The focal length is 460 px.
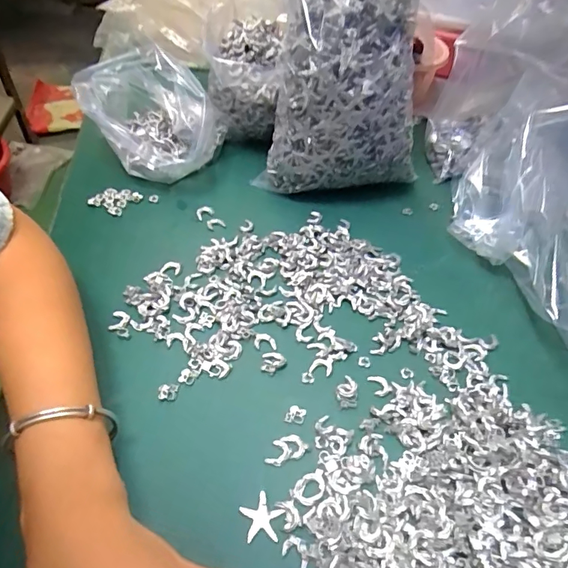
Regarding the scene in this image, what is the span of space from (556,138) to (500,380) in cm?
33.5

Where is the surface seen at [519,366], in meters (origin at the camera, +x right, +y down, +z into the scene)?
(0.202, 0.071, 0.392)

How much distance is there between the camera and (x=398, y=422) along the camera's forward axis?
0.34 metres

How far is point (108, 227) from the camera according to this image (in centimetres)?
47.7

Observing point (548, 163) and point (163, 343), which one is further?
point (548, 163)

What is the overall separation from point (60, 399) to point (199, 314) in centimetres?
14.7

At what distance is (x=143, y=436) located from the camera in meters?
0.33

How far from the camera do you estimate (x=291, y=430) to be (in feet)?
1.10

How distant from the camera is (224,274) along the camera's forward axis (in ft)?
1.43

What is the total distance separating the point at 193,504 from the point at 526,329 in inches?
12.81

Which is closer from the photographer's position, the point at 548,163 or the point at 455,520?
the point at 455,520

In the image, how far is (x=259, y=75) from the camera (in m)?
0.52

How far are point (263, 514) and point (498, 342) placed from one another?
0.25 metres

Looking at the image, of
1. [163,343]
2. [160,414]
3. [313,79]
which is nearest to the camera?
[160,414]

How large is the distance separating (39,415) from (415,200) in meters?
0.45

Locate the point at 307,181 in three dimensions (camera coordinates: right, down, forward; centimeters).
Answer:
(2.5, -11.3, 50.2)

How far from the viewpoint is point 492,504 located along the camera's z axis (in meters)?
0.30

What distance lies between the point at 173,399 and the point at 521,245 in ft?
1.14

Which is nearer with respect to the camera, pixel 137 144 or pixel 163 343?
pixel 163 343

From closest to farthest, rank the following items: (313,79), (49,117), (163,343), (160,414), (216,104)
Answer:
1. (160,414)
2. (163,343)
3. (313,79)
4. (216,104)
5. (49,117)

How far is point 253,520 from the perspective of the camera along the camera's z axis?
29.2 cm

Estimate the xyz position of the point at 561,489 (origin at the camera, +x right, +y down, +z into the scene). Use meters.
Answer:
(0.187, 0.138, 0.306)

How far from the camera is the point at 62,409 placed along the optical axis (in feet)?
0.89
